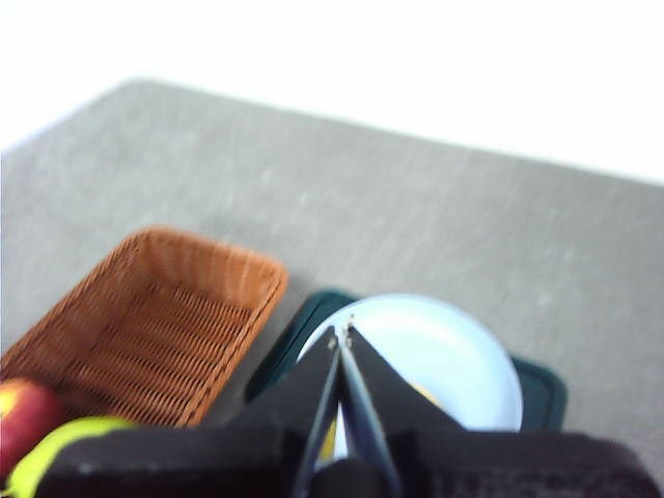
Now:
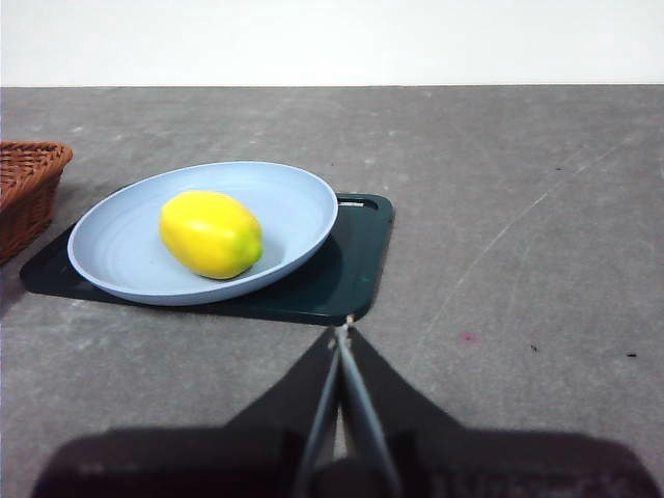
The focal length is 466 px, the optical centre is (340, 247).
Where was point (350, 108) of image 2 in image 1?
[524, 199]
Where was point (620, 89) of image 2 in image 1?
out of view
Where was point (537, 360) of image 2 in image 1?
out of view
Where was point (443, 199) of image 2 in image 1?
[618, 387]
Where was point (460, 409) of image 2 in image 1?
out of view
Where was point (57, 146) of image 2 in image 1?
[277, 271]
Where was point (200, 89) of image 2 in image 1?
[371, 131]
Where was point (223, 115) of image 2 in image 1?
[396, 184]
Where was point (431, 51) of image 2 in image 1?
[626, 145]
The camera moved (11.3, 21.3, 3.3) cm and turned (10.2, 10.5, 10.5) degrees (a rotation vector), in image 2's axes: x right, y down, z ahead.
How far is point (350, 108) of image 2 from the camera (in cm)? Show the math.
Match in image 1: (524, 199)
Lens distortion: small
Corrected for the turn = (524, 199) rotated by (-10.2, -10.5, -10.5) degrees = (427, 259)
Shift in y = 259 - 108 = 151 px
Pixels from centre = 259 - 247 = 12 px
Depth = (focal length * move down - pixels from centre * move ahead) / shift = (466 * 21.3 - 12 * 3.3) / 151 = (9925.8 - 39.6) / 151 = 9886.2 / 151 = 65.5 cm
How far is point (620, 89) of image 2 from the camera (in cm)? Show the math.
Match in image 1: out of view, so can't triangulate
Depth ≈ 65.1 cm
